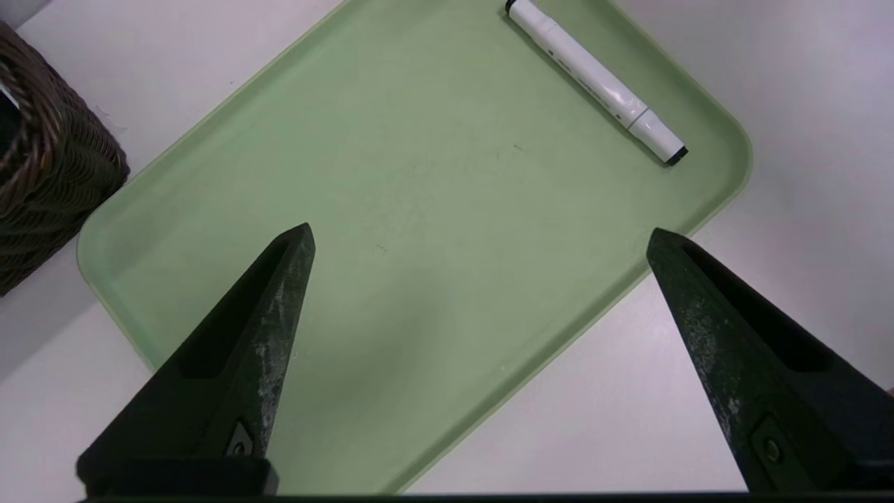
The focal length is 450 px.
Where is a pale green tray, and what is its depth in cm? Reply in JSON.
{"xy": [210, 210], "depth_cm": 30.6}
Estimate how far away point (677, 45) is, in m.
0.300
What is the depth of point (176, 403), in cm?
6.9
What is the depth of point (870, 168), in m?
0.279
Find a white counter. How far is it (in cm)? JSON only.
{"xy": [803, 105], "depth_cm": 28.8}
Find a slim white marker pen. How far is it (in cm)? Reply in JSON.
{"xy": [598, 79], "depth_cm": 28.3}
